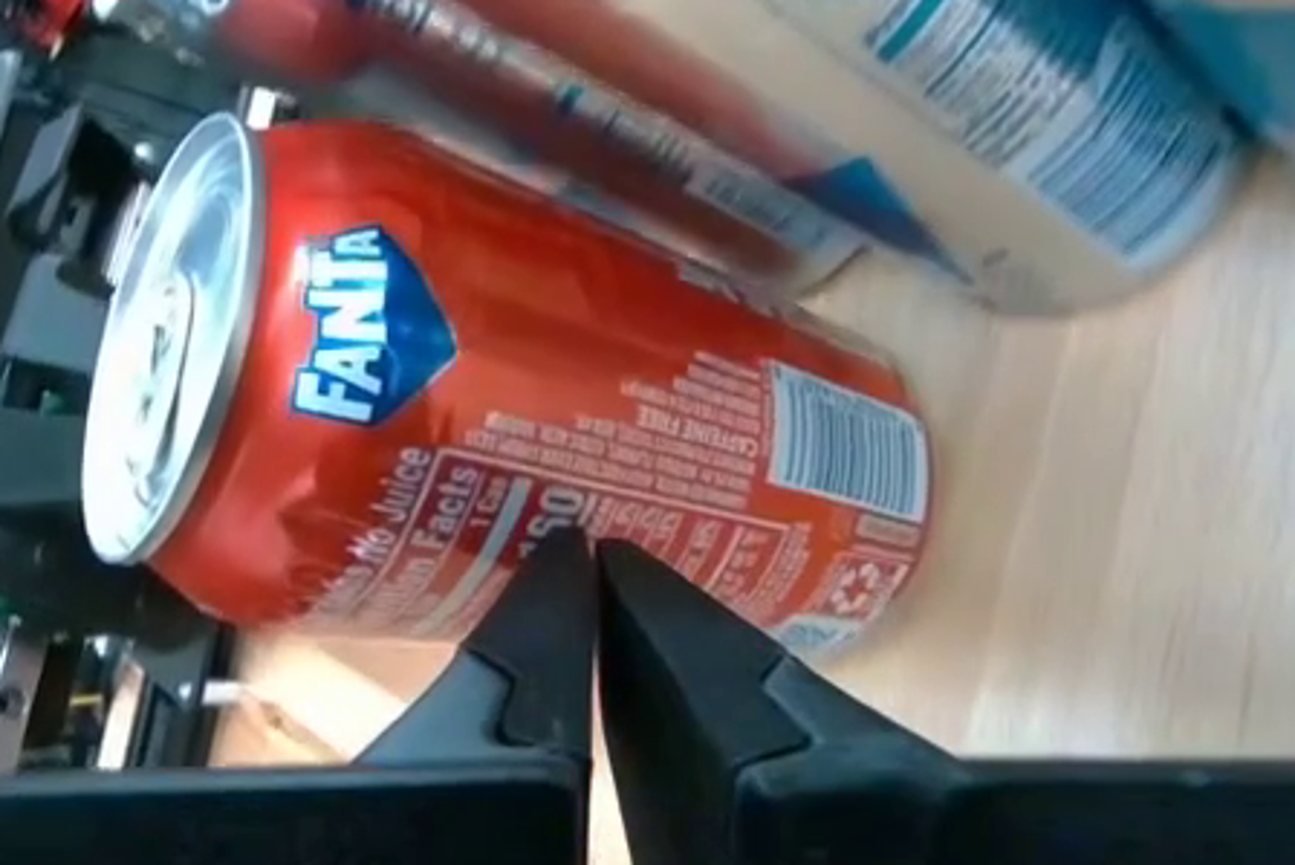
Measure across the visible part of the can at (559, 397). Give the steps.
True size ≈ 12.5 cm
Edge pixels: (99, 354), (922, 431)
Size in the image = √((922 - 99)² + (431 - 354)²) = 827 px
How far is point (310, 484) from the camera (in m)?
0.100
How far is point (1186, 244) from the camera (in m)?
0.133
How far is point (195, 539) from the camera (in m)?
0.103
